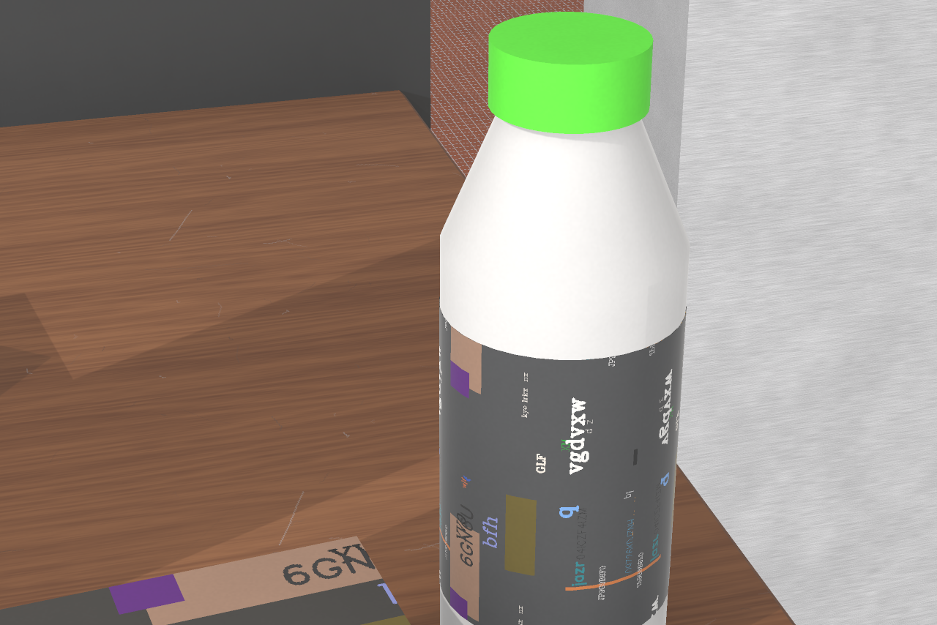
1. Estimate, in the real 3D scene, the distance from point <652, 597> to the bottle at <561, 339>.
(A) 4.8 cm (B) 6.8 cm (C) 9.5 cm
(B) 6.8 cm
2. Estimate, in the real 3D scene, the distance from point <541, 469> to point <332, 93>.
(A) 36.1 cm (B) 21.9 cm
(A) 36.1 cm
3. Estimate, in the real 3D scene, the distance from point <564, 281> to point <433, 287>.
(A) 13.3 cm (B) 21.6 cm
(B) 21.6 cm
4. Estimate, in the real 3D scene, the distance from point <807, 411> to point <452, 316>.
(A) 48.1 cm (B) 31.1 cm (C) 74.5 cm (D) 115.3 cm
(D) 115.3 cm
